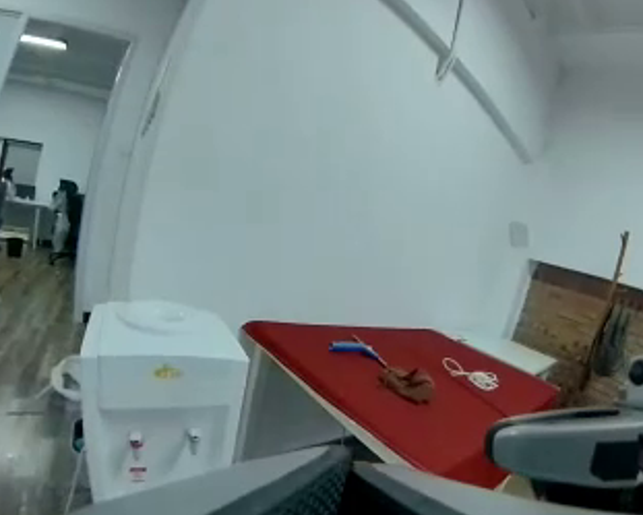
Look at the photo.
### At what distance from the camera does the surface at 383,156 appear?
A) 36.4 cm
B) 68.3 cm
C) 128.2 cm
C

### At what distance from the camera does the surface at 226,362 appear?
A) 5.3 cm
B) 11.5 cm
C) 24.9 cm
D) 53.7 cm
D

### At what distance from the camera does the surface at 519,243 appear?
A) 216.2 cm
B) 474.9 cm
A

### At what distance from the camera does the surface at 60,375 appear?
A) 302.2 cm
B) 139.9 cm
B

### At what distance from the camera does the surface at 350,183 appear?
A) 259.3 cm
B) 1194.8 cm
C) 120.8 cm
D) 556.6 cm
C

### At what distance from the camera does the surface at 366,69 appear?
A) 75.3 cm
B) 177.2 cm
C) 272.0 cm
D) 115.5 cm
D

